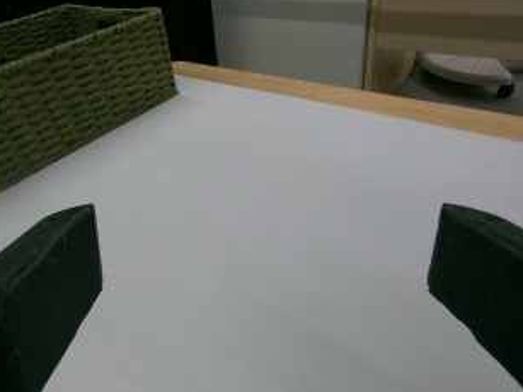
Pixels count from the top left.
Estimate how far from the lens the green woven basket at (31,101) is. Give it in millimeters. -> 389
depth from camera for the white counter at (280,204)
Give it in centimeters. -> 33.7
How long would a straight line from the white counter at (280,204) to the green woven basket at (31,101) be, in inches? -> 11.7
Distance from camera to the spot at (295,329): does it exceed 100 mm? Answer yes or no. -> Yes.
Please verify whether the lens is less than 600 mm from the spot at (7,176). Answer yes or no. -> Yes.
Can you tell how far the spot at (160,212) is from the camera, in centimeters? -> 34.2
